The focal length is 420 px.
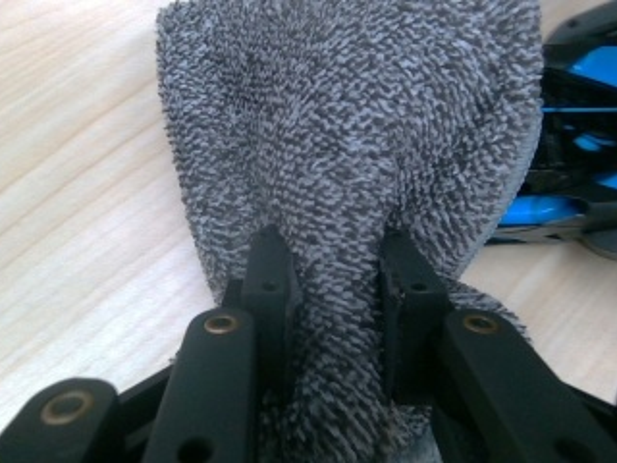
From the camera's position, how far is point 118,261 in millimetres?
131

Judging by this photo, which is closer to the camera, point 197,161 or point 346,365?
point 346,365

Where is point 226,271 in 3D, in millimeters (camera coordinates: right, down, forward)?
(-19, 9, 93)

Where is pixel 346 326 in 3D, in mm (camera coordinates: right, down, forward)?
(7, 18, 79)

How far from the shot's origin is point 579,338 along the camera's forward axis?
0.474ft

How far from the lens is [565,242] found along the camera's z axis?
0.498ft

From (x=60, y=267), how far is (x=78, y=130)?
0.048m

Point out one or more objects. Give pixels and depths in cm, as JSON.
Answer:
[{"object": "cloth", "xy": [351, 136], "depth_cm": 8.5}]

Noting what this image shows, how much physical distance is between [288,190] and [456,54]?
46 mm

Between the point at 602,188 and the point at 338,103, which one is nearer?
the point at 338,103

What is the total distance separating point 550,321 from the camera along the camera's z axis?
145 millimetres

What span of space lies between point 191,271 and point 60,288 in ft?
0.134

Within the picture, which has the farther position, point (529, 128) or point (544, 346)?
point (544, 346)

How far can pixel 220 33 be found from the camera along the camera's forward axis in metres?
0.100

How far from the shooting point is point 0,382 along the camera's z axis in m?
0.118

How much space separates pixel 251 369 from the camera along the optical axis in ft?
0.189

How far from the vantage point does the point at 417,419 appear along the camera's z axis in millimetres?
78

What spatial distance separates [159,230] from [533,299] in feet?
0.420
